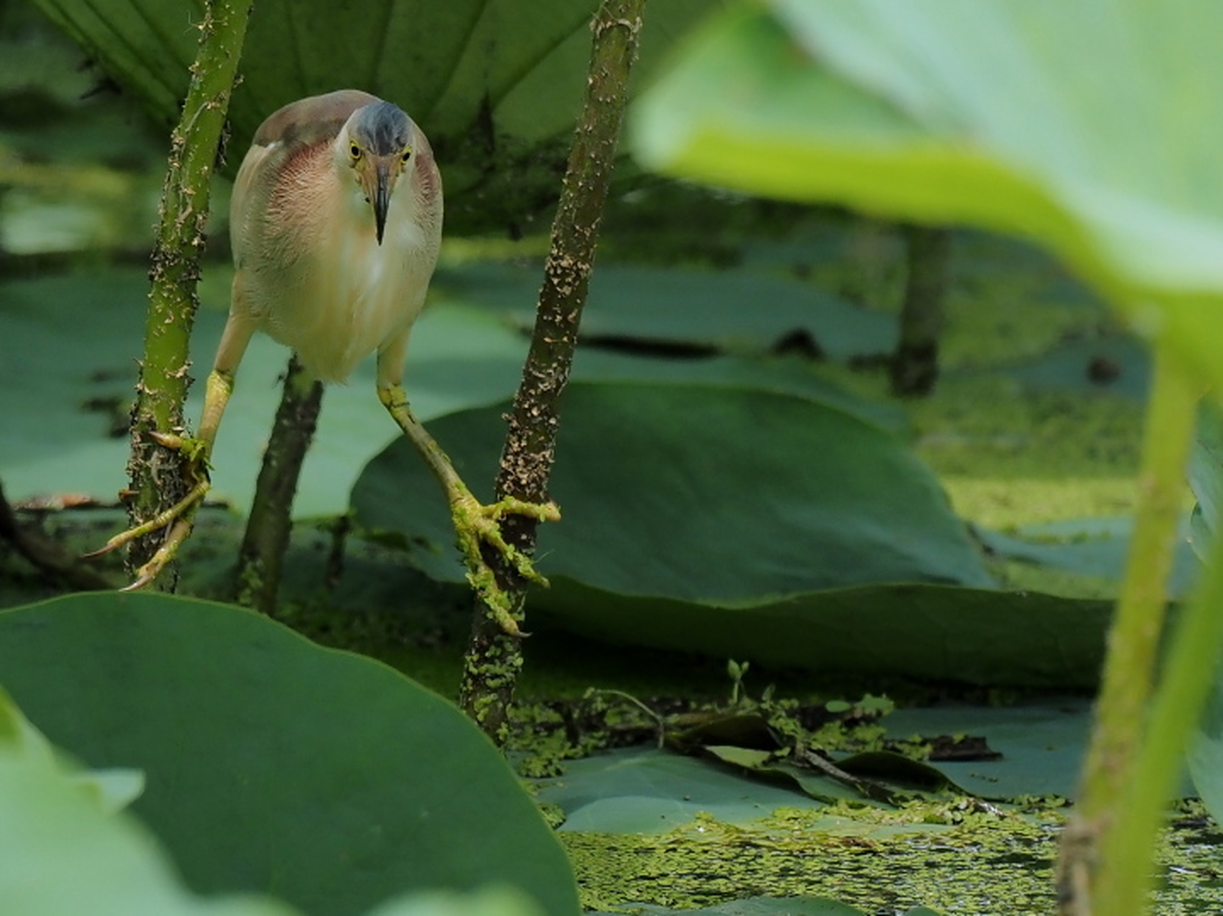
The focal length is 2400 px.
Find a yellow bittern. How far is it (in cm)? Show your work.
Pixel: (338, 289)
Endpoints: (323, 96), (512, 631)
Size in pixels = sqrt((512 - 323)^2 + (631 - 96)^2) = 567 px
Actual size ≈ 22.1 cm
Depth = focal length * actual size / size in pixels = 2400 * 22.1 / 567 = 93.5 cm
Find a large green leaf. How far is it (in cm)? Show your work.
Pixel: (695, 495)
Endpoints: (359, 480), (960, 525)
Size in pixels = sqrt((960 - 359)^2 + (525 - 480)^2) = 603 px
Actual size ≈ 27.0 cm
Depth = focal length * actual size / size in pixels = 2400 * 27.0 / 603 = 107.5 cm
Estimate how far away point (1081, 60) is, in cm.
54.2
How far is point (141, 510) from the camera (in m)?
0.847
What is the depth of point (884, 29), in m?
0.519
